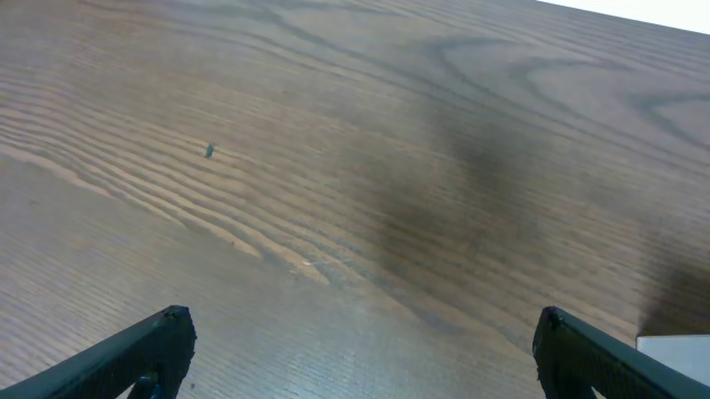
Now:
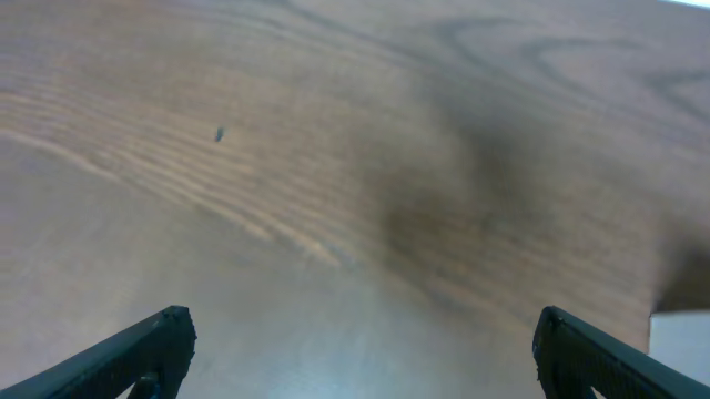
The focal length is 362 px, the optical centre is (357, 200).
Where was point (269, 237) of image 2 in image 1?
[258, 254]
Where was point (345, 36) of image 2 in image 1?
[337, 53]
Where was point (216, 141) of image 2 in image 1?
[207, 157]
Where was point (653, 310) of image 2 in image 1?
[641, 331]
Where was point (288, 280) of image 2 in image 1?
[277, 299]
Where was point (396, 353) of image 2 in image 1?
[385, 373]
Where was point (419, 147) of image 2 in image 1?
[410, 165]
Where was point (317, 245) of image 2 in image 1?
[307, 263]
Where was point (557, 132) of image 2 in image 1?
[545, 151]
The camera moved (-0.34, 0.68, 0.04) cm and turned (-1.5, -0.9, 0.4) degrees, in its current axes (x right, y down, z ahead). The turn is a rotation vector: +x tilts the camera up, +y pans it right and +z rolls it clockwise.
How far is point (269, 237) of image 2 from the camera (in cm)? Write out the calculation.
Same point in image 1: (258, 254)
Lens distortion: small
Without the rotation = (258, 254) rotated by (1.5, 0.9, -0.4) degrees = (265, 245)
Disparity in y = 245 − 237 = 8 px, too small to triangulate
Depth ≈ 30.2 cm
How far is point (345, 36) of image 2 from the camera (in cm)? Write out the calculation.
Same point in image 1: (337, 53)
Lens distortion: small
Without the rotation = (337, 53) rotated by (1.5, 0.9, -0.4) degrees = (341, 42)
Disparity in y = 42 − 36 = 6 px, too small to triangulate
Depth ≈ 37.2 cm
